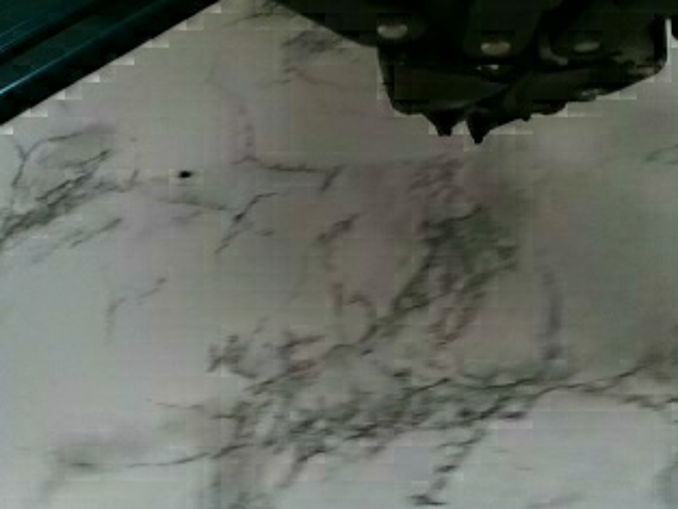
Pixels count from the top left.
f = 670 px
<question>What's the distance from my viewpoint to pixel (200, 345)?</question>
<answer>18.5cm.</answer>
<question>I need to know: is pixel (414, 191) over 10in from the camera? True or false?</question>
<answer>False.</answer>
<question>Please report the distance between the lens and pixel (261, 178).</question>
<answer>21.3cm.</answer>
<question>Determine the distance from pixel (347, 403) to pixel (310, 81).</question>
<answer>11.6cm.</answer>
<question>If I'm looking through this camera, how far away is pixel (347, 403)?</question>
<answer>17.1cm.</answer>
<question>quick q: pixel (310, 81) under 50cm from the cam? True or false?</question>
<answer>True.</answer>
